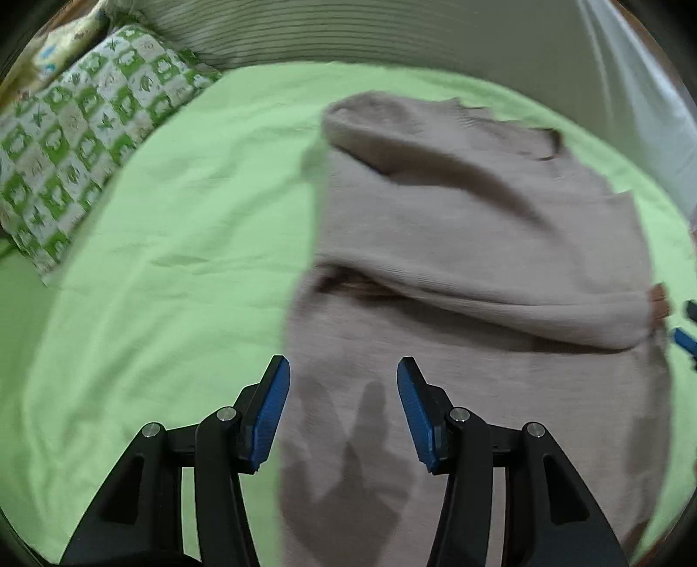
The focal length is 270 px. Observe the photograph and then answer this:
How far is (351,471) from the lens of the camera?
0.108 meters

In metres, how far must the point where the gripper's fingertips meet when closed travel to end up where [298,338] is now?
0.027

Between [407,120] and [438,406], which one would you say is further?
[407,120]

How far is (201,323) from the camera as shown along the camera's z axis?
131 mm

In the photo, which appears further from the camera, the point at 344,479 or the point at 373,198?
the point at 373,198

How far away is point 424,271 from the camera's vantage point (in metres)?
0.135

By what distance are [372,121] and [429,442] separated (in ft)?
0.715

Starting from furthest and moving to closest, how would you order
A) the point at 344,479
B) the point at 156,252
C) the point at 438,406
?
the point at 156,252
the point at 344,479
the point at 438,406

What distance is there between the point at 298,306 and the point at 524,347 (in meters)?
0.135

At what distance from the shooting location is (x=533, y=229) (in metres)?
0.162

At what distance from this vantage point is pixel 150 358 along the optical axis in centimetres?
12.2

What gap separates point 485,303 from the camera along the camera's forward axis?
5.19 inches

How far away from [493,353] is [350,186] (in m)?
0.133

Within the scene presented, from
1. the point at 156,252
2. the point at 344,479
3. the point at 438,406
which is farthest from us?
the point at 156,252

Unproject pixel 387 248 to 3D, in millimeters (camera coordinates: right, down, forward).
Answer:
(22, -25, 142)

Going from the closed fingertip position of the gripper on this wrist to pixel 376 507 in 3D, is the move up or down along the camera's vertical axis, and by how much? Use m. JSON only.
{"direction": "down", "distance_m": 0.067}

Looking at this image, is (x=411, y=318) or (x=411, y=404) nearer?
(x=411, y=404)

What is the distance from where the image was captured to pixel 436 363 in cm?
13.3

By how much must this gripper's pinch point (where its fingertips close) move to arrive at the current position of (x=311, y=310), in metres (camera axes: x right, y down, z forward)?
(-0.017, -0.027, 0.009)

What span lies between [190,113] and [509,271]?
0.324 meters

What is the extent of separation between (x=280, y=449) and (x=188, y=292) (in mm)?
99

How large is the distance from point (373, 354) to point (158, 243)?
159 mm

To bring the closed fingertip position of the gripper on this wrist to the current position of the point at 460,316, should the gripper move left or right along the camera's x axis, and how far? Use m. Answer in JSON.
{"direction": "right", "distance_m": 0.064}

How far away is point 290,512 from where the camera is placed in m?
0.096

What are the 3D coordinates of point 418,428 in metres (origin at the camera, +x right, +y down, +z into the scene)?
(0.024, 0.043, 0.078)

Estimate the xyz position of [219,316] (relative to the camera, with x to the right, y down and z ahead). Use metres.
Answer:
(-0.067, 0.011, 0.132)

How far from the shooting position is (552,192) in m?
0.184
